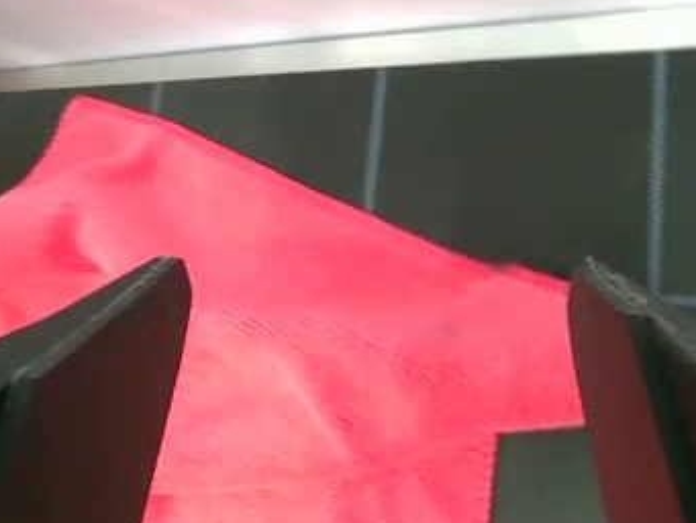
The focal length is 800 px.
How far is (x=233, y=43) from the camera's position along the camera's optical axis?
0.34m

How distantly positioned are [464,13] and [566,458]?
159 millimetres

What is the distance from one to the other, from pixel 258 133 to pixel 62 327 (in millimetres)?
228

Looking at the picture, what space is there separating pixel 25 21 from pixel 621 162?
25.0cm

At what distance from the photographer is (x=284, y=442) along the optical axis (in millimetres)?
298

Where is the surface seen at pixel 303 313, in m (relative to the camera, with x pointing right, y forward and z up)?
(-0.016, 0.295, -0.018)

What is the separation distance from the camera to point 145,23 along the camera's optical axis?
1.069ft

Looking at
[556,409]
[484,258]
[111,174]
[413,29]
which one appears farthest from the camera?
[111,174]

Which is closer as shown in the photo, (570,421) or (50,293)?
(570,421)

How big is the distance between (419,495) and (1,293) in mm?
199

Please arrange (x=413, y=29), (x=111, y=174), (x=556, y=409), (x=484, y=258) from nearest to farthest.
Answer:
(x=556, y=409)
(x=484, y=258)
(x=413, y=29)
(x=111, y=174)

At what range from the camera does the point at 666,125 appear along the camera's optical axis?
0.26 meters

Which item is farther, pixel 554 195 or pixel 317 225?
pixel 317 225

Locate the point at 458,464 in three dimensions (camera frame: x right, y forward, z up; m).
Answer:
(0.037, 0.274, -0.068)

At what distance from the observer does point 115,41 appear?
1.142ft

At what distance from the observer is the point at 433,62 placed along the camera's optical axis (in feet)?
0.97

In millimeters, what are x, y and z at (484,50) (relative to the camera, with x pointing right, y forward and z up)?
(51, 288, 78)

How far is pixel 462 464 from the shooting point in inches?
10.74

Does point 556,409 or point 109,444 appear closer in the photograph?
point 109,444

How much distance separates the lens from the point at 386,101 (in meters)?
0.30

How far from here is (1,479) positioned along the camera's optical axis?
0.08m

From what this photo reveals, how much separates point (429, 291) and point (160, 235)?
11.2cm

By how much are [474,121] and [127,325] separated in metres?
0.20
